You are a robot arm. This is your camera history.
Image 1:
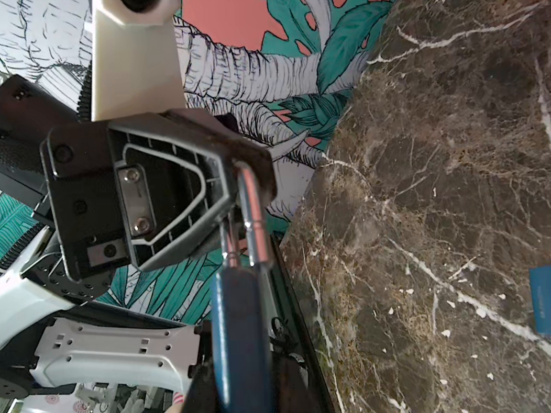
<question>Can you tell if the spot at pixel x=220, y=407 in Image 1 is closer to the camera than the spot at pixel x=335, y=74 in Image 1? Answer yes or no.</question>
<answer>Yes</answer>
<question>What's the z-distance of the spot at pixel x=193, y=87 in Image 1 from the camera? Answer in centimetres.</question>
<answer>About 60.7 cm</answer>
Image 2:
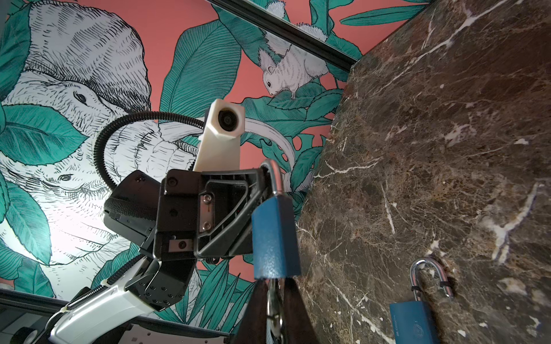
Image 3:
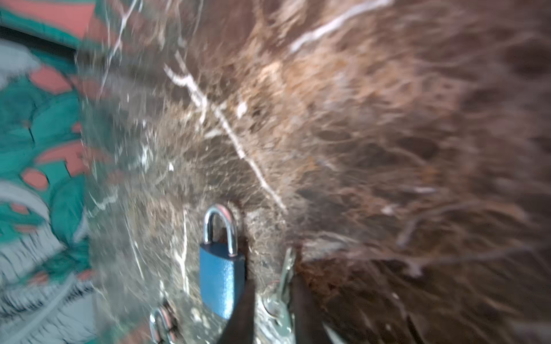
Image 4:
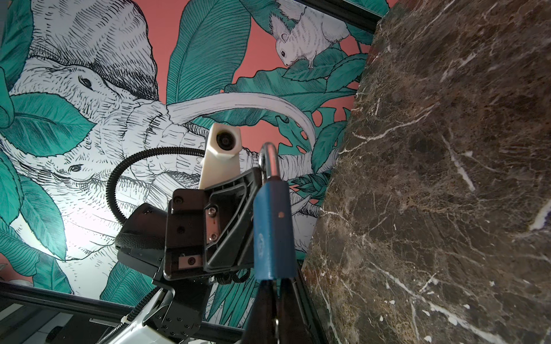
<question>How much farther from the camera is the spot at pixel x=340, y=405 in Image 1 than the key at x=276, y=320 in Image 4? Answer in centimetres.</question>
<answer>34.8 cm</answer>
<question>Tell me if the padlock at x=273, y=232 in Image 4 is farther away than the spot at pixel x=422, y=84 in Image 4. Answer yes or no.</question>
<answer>No</answer>
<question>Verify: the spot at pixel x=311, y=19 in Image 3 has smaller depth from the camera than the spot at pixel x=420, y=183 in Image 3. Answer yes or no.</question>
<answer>No</answer>
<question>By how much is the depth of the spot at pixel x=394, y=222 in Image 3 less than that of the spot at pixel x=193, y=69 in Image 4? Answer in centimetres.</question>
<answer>48.2 cm</answer>
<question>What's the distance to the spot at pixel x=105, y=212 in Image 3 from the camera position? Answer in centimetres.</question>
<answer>About 34.8 cm</answer>
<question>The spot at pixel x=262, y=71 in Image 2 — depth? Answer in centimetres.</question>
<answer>About 63.1 cm</answer>
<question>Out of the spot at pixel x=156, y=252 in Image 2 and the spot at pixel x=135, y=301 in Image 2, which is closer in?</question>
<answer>The spot at pixel x=156, y=252 in Image 2</answer>
